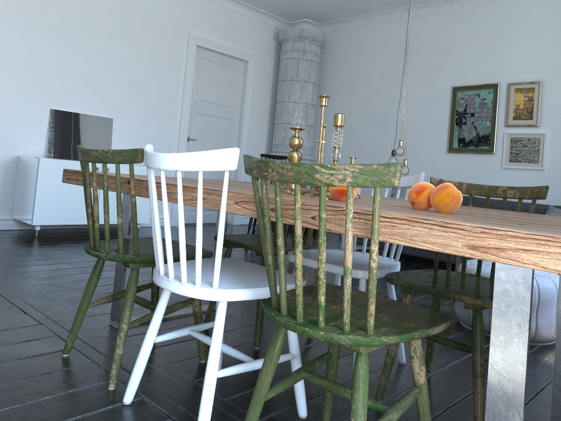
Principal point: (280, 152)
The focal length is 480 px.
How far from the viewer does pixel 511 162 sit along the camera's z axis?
5.37 metres

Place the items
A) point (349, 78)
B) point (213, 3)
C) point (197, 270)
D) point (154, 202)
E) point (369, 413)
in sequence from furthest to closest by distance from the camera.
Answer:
point (349, 78), point (213, 3), point (369, 413), point (154, 202), point (197, 270)

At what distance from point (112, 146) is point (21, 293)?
3001mm

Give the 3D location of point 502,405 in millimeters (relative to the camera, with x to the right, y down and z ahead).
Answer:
(500, 570, 1089)

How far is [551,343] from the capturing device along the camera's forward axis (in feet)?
8.51

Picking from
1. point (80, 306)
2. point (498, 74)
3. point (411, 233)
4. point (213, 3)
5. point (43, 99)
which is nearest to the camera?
point (411, 233)

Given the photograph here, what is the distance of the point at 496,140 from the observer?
217 inches

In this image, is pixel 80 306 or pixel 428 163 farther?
pixel 428 163

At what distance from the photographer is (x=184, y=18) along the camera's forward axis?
6144 mm

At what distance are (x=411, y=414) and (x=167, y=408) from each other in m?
0.82

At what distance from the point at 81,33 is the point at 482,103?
4.59 meters

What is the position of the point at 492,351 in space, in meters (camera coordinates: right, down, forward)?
(0.49, 0.46, 1.11)

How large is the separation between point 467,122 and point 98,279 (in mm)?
4926

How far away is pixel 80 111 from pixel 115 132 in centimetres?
46

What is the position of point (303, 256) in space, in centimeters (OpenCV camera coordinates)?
(10, 44, 204)

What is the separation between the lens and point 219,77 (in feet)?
21.9

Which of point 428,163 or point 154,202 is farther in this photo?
point 428,163

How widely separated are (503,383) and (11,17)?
201 inches

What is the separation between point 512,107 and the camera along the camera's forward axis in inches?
213

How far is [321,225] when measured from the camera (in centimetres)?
107

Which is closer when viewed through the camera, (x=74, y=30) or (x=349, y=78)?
(x=74, y=30)

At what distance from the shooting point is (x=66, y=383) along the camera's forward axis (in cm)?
166

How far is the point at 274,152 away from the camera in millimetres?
7026
